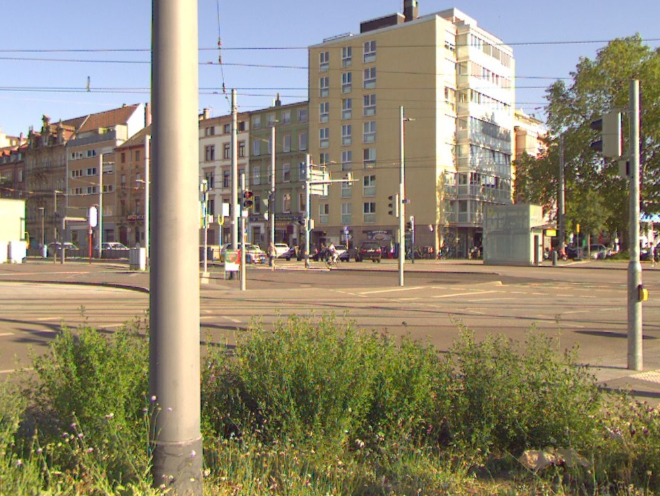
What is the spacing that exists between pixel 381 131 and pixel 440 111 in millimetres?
6094

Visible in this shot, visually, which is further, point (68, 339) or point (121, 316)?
point (68, 339)

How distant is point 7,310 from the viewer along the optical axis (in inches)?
513

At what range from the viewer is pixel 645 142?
64.8 m

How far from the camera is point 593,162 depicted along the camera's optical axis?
65124mm

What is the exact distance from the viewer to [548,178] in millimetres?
62969

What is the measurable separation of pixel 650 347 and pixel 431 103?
56.3 metres

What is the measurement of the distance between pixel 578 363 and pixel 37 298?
1262 centimetres

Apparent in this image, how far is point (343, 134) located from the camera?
70.5 metres

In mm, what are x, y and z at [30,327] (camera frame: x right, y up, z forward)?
(-5131, -1306, 10680)

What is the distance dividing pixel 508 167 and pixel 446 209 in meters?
7.18

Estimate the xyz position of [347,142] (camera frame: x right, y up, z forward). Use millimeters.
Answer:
(1756, 10807, 69779)

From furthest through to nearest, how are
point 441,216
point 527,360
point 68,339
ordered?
point 441,216 > point 68,339 > point 527,360

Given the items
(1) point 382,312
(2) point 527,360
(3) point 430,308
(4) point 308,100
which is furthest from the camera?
(4) point 308,100

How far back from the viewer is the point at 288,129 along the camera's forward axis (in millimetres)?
74578

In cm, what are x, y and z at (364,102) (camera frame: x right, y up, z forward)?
(356, 1475, 6858)

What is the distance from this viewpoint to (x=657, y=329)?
11.8 m

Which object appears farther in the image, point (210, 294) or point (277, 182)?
point (277, 182)

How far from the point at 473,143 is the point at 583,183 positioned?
11.4m

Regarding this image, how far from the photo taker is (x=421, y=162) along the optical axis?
64771 mm

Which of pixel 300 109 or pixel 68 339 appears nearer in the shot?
pixel 68 339

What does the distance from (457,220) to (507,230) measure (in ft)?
63.3

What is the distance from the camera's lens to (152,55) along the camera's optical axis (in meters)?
3.42
